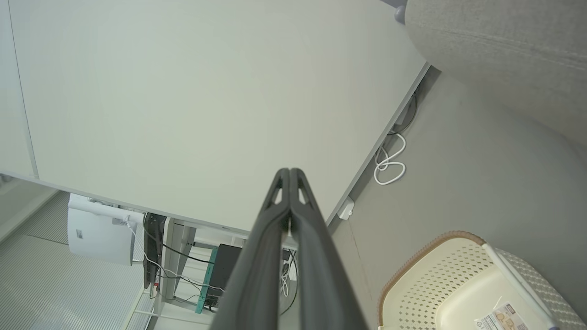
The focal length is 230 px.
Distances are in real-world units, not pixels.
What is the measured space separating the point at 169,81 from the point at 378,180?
78.3cm

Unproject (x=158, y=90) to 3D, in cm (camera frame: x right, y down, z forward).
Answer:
(-39.6, -22.0, 66.3)

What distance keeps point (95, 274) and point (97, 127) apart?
100.75 inches

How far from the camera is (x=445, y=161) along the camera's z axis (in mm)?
599

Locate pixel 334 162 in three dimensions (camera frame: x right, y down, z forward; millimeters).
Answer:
(160, -5, 836)

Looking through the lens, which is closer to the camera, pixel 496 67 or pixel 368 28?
pixel 496 67

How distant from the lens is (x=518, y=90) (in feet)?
0.682

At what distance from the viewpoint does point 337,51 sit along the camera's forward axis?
634mm

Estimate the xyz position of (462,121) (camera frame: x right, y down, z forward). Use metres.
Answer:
(0.456, -0.112, 0.583)

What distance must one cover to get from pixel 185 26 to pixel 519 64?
0.681 m

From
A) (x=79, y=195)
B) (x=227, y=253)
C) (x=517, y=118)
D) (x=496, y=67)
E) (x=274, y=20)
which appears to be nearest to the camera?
(x=496, y=67)

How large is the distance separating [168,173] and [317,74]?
0.627 m

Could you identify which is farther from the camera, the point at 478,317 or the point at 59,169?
the point at 59,169

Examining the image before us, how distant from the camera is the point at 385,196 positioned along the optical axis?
2.598 ft

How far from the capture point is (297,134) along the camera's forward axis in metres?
0.768

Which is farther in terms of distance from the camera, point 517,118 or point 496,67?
point 517,118

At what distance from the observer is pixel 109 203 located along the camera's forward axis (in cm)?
95.9

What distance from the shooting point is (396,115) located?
74.9cm

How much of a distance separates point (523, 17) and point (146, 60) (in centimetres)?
76.7

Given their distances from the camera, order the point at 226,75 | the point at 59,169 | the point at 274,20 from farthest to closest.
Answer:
the point at 59,169 → the point at 226,75 → the point at 274,20

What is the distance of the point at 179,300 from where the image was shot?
167.7cm

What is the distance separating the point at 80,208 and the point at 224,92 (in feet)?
2.878

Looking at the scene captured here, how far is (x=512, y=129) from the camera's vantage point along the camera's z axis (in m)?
0.459
